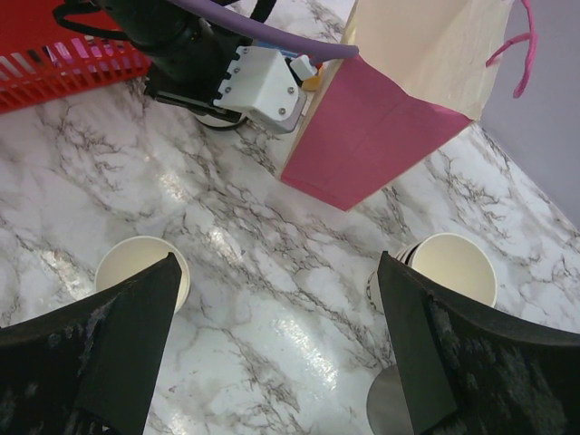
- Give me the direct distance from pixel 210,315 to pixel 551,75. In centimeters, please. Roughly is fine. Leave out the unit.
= 54
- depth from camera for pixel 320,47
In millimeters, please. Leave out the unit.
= 191
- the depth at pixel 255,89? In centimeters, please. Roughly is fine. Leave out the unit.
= 29
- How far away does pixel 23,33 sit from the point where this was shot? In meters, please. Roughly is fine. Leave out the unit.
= 0.37
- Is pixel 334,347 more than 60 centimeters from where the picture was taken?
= No
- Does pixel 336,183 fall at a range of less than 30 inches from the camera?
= Yes
